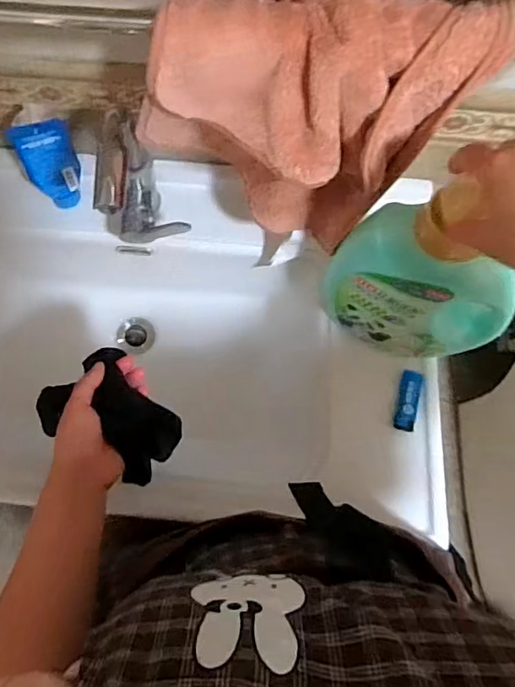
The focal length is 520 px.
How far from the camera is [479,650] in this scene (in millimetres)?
299

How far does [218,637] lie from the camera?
11.07 inches

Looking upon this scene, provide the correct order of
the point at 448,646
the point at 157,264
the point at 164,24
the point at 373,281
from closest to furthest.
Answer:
the point at 448,646 → the point at 164,24 → the point at 373,281 → the point at 157,264

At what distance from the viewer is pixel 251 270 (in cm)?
78.5

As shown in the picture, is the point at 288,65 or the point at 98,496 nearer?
the point at 288,65

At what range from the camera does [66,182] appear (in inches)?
25.49

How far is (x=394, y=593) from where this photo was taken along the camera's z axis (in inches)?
13.33

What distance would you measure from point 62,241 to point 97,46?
0.961 feet

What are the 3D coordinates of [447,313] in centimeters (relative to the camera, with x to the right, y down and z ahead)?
(19.4, -3.6, 59.6)

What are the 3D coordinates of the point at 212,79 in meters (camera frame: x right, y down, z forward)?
(-0.039, -0.221, 0.419)

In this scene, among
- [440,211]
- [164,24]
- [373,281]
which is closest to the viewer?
[164,24]

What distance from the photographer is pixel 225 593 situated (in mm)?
312

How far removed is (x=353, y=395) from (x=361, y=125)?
1.141 feet

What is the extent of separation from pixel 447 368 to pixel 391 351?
93.2cm

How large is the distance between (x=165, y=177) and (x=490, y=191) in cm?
46.0

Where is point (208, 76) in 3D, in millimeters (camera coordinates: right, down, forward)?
(-42, -222, 417)

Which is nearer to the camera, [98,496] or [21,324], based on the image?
[98,496]

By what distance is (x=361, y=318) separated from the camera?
0.65 metres

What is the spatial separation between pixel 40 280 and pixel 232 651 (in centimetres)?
59.9

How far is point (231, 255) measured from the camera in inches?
30.77

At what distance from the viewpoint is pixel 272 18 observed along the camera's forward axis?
0.39 meters

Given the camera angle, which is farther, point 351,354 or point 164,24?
point 351,354

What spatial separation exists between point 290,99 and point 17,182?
46.3cm
